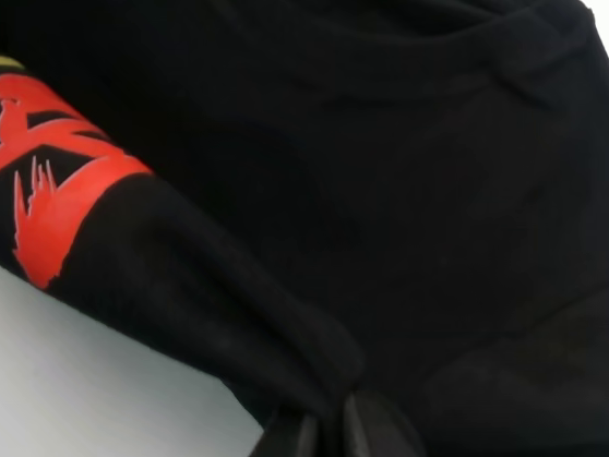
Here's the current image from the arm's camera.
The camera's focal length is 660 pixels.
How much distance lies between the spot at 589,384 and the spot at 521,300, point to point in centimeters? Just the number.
4.2
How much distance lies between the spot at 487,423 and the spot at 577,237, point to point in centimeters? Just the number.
8.7
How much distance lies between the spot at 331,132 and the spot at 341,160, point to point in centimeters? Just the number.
1.2
